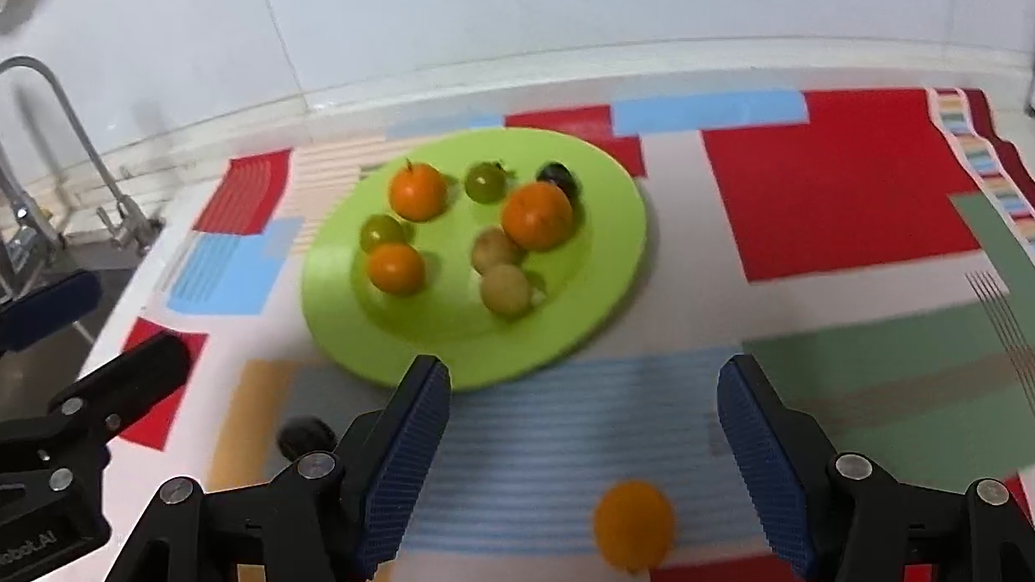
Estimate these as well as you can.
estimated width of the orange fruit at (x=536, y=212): 3.9cm
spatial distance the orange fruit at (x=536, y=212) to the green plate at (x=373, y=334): 11.4cm
